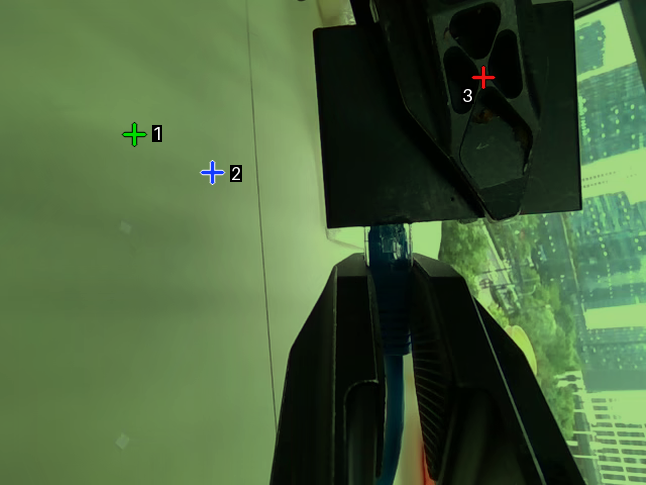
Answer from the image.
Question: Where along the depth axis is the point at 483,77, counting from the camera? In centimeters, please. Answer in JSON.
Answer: {"result_cm": 7.7}

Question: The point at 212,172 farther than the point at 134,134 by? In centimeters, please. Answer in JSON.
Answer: {"result_cm": 4.9}

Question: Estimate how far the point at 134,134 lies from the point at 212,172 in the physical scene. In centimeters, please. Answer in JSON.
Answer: {"result_cm": 5.7}

